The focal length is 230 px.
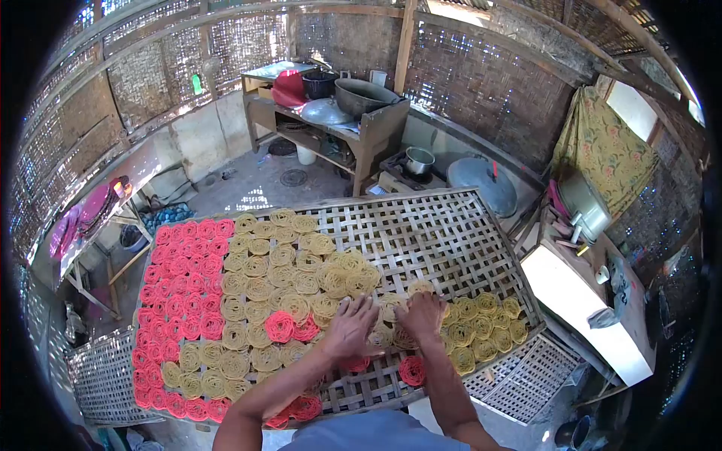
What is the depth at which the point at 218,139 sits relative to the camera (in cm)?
171.6

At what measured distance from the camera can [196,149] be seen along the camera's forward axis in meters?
1.62

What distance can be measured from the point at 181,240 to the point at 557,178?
1.68 meters

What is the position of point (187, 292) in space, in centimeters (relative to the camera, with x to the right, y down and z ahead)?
(-44.7, 18.1, 44.5)

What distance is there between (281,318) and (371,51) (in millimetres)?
1798

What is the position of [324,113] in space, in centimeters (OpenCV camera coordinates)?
(-24.8, -70.4, 136.8)

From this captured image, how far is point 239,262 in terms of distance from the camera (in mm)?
528

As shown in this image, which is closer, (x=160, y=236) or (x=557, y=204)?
(x=160, y=236)

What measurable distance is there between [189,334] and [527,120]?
5.901ft

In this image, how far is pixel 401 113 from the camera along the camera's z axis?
1.37m

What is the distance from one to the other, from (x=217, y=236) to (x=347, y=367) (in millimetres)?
489

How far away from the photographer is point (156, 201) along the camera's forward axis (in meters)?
1.36

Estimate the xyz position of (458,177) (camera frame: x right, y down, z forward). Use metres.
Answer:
(0.473, -0.221, 1.056)

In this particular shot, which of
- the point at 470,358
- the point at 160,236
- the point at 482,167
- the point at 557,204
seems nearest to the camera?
the point at 470,358

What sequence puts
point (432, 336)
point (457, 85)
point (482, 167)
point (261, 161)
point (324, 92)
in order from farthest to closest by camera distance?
point (261, 161) → point (324, 92) → point (457, 85) → point (482, 167) → point (432, 336)

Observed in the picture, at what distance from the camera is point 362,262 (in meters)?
0.57

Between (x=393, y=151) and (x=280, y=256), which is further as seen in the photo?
(x=393, y=151)

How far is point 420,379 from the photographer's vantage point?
0.40m

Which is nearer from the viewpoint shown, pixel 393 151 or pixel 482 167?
pixel 482 167

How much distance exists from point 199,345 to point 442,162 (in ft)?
5.25

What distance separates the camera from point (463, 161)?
1.11 meters

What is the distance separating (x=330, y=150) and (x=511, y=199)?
3.922 ft

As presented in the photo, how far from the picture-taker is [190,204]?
1662 mm
